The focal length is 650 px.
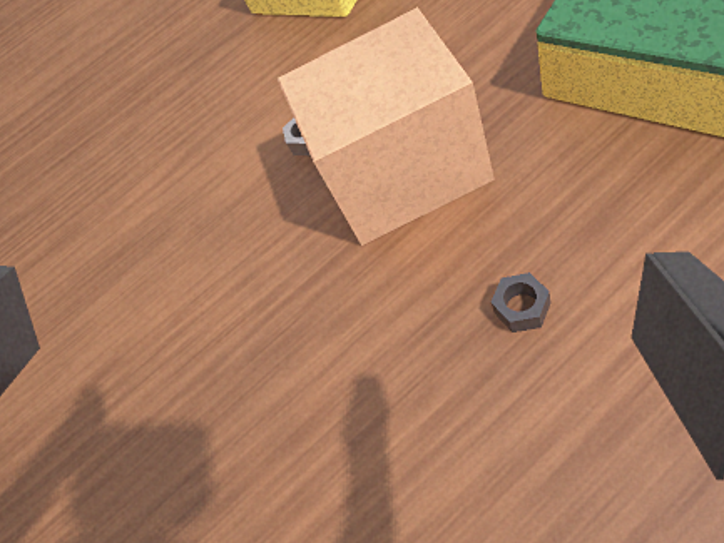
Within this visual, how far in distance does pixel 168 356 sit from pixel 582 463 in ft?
0.593

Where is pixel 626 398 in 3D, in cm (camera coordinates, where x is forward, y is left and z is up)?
(22.7, -9.3, -4.4)

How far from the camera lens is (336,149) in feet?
0.797

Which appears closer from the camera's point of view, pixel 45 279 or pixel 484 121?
pixel 484 121

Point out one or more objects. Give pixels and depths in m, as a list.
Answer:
- nut (519, 288): 0.254 m
- sponge (683, 35): 0.247 m
- box (390, 124): 0.242 m

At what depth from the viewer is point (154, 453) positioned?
274 mm

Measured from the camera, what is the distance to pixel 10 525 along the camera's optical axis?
10.94 inches

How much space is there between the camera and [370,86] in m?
0.254

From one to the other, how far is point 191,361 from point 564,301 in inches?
6.36

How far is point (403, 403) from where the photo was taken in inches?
9.90

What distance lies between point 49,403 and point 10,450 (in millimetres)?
25

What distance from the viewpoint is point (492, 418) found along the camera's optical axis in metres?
0.238

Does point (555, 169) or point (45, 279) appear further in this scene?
point (45, 279)

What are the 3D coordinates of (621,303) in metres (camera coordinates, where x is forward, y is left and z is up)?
(0.245, -0.098, -0.012)

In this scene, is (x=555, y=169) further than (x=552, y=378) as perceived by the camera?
Yes

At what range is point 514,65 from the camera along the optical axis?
1.051ft

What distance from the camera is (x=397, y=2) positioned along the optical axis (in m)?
0.372

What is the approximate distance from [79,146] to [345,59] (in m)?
0.208
